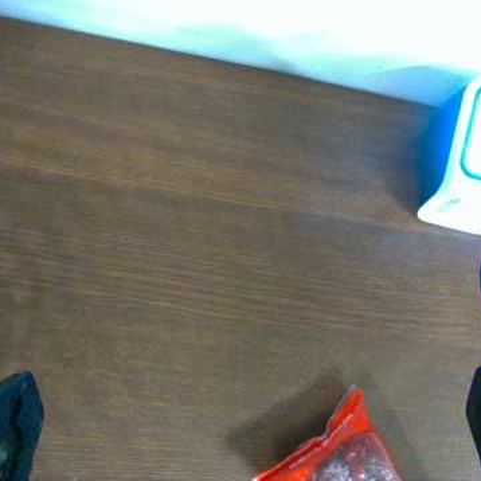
end effector lateral offset to the red crinkly plastic snack packet located at 341,456: right: 6.3 cm
fingertip approach distance the red crinkly plastic snack packet located at 341,456: 15.4 cm
